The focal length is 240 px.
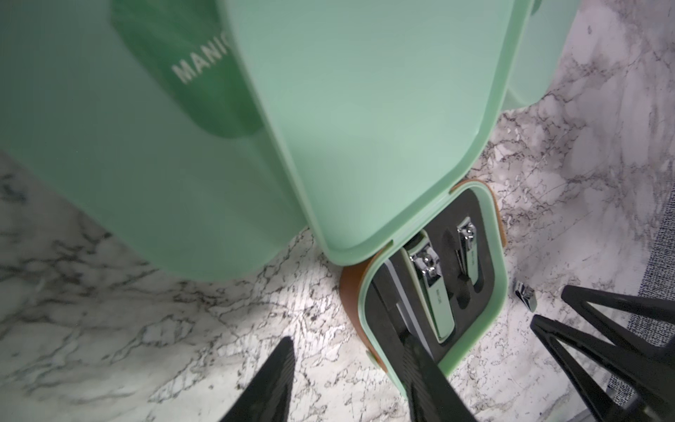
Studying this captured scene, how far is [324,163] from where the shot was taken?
0.216 ft

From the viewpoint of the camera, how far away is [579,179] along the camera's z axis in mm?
232

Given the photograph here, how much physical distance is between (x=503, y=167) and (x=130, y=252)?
0.214 meters

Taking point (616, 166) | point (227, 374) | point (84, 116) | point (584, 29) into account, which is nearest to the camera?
point (84, 116)

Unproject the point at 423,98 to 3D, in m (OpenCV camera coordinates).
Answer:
(0.026, -0.035, 0.077)

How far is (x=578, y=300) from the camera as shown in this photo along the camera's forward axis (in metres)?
0.174

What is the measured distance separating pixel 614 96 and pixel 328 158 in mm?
338

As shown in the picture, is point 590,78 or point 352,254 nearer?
point 352,254

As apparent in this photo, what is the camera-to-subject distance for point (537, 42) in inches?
4.73

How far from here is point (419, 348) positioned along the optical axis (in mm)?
85

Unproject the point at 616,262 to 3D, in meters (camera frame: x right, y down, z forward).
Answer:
(0.392, 0.064, 0.338)

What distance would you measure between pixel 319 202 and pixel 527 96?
0.426 ft

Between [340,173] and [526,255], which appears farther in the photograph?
[526,255]

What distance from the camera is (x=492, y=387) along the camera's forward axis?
0.227 meters

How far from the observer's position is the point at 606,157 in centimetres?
25.4

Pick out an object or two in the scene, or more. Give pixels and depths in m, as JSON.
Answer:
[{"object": "longer clipper", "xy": [434, 295], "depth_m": 0.139}, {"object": "shorter clipper", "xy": [468, 251], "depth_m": 0.148}]

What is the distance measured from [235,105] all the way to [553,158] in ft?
0.821

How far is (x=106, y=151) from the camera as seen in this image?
55 mm
